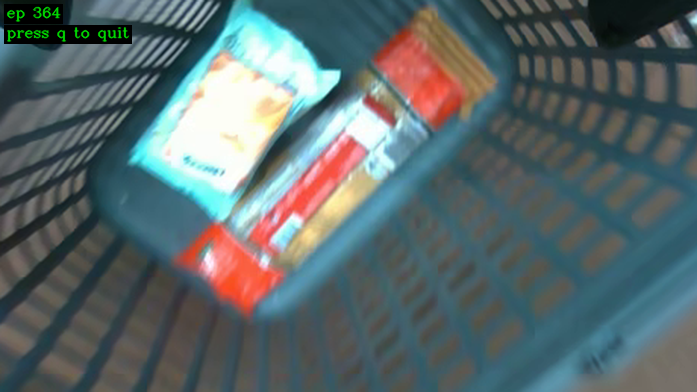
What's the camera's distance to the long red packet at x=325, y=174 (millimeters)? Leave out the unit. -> 408
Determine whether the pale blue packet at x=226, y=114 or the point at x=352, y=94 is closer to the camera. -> pale blue packet at x=226, y=114
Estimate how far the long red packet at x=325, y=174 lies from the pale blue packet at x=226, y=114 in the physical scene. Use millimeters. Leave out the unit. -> 132
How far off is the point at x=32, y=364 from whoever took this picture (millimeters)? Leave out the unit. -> 290
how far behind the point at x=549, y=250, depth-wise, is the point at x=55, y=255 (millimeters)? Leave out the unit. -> 55
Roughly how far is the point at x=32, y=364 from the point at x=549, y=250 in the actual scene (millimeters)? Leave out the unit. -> 321
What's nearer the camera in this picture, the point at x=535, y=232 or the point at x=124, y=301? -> point at x=535, y=232
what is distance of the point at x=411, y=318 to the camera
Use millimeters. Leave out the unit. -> 356
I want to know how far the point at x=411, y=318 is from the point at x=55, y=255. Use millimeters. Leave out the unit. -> 266
